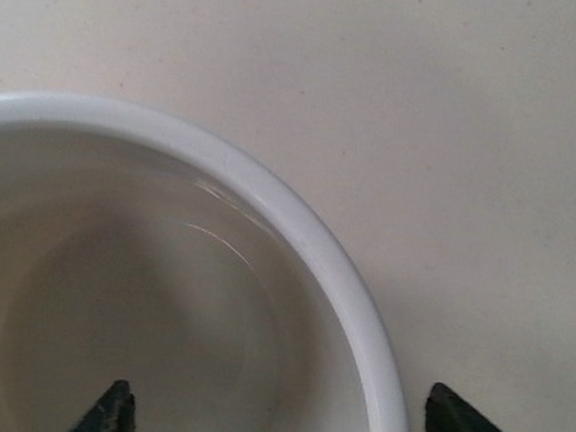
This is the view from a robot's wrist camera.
Pixel (x=110, y=90) sits 16.9 centimetres from the camera.
Seen from the camera, pixel (x=0, y=25) lies at a depth of 16.9 centimetres.
Pixel (x=360, y=257) has a depth from the camera of 16.9 centimetres.
The camera depth at pixel (x=418, y=106) is 17.6 centimetres.
From the viewpoint of this photo, pixel (x=158, y=149) is 8.0 centimetres away.
The camera depth at pixel (x=305, y=133) is 17.2 centimetres.
Measured from the camera, pixel (x=228, y=342) is 16.3 centimetres away.
